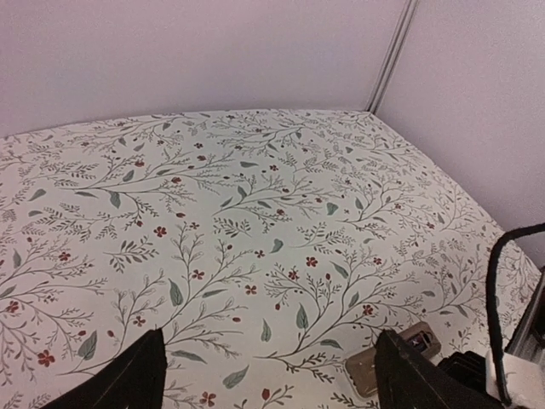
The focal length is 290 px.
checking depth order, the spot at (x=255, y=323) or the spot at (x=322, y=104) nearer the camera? The spot at (x=255, y=323)
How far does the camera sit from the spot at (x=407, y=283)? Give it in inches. 14.7 inches
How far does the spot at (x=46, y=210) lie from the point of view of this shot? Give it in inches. 12.6 inches
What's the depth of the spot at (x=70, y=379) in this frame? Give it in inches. 7.5 inches
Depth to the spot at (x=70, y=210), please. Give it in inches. 13.2 inches
